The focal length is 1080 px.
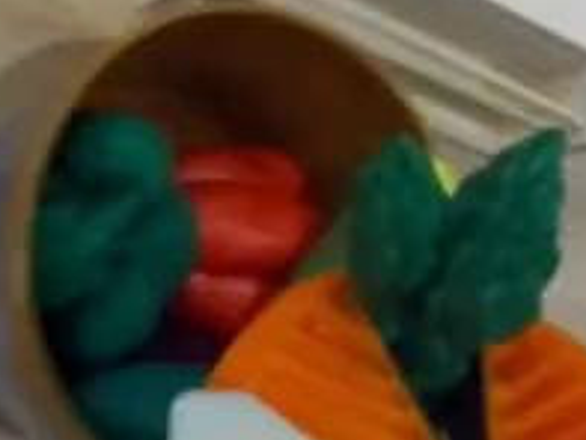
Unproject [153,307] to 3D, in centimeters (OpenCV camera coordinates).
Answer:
(-3.8, 2.4, 29.3)

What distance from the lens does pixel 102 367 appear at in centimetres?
29.4

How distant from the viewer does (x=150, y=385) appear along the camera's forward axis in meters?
0.291

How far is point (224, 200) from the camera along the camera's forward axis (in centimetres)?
32.9

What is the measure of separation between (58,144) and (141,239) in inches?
1.32

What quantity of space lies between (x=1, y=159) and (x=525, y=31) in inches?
8.59

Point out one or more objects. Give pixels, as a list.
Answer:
- vegetable [456,239]

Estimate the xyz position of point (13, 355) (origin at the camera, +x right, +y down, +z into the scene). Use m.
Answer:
(-0.070, 0.034, 0.262)

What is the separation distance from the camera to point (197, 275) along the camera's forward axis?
325 mm

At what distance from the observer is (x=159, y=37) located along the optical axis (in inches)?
11.30

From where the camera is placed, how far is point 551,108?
0.445 meters

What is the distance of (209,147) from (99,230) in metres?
0.082

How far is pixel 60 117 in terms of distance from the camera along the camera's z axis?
0.838ft

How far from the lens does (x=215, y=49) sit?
0.310 meters

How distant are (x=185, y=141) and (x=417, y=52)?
114 mm
